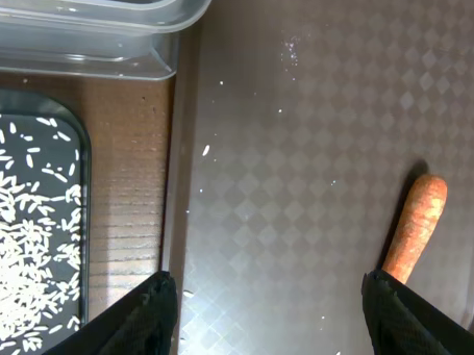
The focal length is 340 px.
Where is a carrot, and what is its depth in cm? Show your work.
Pixel: (427, 194)
Edge pixels: (399, 222), (431, 233)
Size in the image = sqrt((431 - 399)^2 + (233 - 222)^2) = 34 px
Real size ≈ 2.4 cm
Depth = focal length * real size / size in the image = 340 * 2.4 / 34 = 24.0 cm
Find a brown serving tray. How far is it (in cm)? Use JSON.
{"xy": [353, 80], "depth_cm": 24.6}
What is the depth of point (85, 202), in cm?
19.1
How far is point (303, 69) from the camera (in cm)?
23.1
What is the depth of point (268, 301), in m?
0.239
